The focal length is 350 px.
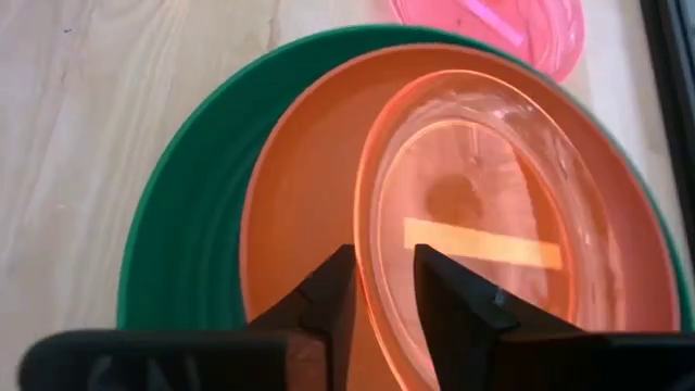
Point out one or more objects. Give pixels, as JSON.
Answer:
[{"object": "clear orange plate", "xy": [477, 235]}]

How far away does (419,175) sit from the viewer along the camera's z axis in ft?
0.539

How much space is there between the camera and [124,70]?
180 mm

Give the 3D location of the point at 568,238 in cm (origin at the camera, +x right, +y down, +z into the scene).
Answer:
(11.0, 2.0, 17.5)

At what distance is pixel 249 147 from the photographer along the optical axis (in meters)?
0.151

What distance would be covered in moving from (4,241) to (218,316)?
104 millimetres

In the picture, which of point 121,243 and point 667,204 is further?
point 667,204

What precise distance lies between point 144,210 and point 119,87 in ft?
0.295

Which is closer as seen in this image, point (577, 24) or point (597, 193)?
point (597, 193)

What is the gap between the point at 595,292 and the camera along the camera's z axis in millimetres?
168

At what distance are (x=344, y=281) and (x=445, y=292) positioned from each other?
0.023m

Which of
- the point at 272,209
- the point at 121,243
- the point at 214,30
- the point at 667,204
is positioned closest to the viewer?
the point at 272,209

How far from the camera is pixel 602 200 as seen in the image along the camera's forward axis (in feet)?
0.584

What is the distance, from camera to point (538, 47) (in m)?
0.246

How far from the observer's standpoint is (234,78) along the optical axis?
14.9 cm

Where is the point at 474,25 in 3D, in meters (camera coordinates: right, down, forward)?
(0.087, -0.119, 0.241)

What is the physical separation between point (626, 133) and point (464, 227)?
178mm

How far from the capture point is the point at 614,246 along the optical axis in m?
0.173
